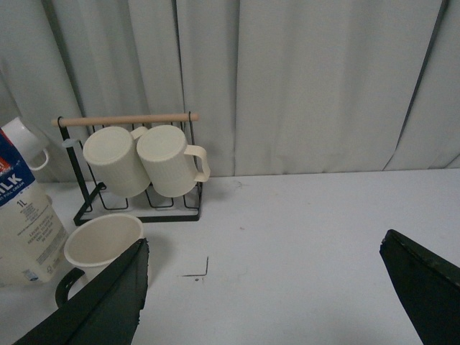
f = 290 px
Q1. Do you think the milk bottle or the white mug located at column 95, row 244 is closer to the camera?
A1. Should be the milk bottle.

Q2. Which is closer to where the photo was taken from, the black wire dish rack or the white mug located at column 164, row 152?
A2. the white mug

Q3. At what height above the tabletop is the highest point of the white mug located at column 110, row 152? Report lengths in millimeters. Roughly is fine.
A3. Its top is 171 millimetres up.

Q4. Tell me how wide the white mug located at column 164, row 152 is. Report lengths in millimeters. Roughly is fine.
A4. About 89 millimetres, judging by the image.

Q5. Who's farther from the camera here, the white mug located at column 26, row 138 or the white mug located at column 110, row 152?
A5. The white mug located at column 26, row 138 is further away.

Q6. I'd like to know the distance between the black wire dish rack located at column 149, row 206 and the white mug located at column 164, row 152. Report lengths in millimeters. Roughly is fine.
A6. About 170 millimetres apart.

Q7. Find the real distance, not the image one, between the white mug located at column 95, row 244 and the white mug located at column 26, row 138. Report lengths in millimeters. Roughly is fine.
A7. Around 242 millimetres.

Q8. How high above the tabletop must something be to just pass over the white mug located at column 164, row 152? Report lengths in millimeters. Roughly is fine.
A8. Its top is 169 millimetres up.

